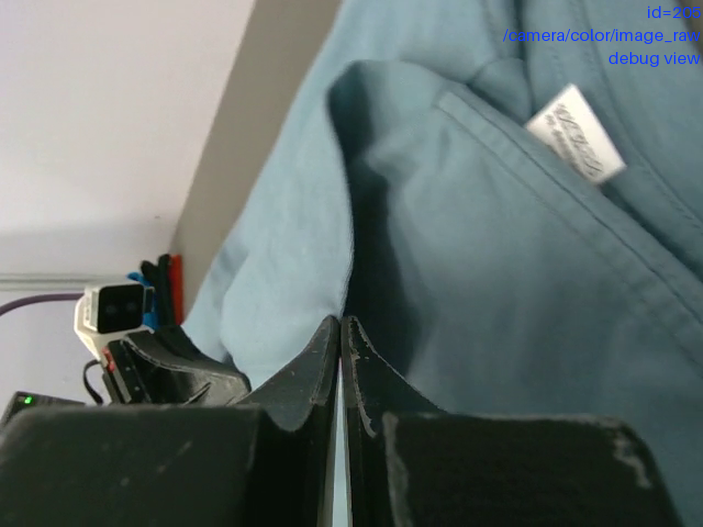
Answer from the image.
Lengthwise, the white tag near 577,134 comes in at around 2.5 cm.
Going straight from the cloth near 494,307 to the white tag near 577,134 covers 5.0 cm.
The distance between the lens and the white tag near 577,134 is 10.4 cm.
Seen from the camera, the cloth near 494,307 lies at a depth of 12.3 cm.
